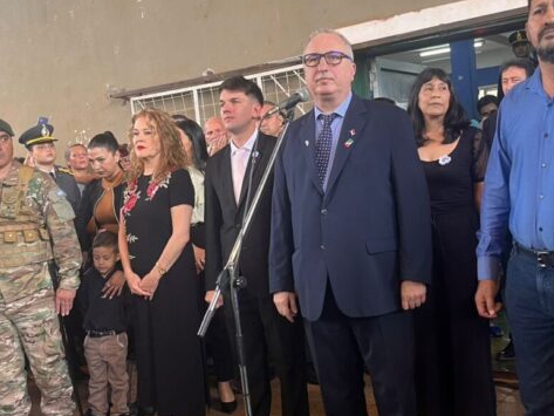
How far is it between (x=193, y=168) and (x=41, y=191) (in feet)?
3.42

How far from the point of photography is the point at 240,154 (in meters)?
3.15

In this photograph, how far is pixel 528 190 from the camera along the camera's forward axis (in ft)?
7.23

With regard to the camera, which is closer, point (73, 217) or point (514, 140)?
point (514, 140)

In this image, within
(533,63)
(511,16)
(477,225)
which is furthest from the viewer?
(511,16)

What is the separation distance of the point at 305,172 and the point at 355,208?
0.89ft

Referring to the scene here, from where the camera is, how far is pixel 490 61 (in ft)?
25.5

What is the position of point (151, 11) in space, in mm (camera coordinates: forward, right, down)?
(7290, -1378, -2166)

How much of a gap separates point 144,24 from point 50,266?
158 inches

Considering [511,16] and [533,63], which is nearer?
[533,63]

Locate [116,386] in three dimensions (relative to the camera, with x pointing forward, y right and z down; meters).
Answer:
(3.97, -0.95, 1.05)

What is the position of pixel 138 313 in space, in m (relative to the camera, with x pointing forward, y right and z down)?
(3.48, -0.72, 0.55)

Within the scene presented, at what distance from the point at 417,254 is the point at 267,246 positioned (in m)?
0.82

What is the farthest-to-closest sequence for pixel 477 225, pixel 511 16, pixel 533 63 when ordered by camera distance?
pixel 511 16
pixel 533 63
pixel 477 225

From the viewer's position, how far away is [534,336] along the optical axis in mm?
2255

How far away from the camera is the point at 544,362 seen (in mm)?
2258

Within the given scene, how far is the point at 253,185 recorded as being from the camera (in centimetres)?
297

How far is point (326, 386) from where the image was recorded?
267cm

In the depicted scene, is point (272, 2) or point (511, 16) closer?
point (511, 16)

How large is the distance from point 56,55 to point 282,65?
3.54 meters

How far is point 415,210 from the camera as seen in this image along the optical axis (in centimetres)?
251

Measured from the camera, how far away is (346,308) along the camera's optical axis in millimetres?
2488

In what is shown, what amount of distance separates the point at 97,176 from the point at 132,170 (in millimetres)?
1323
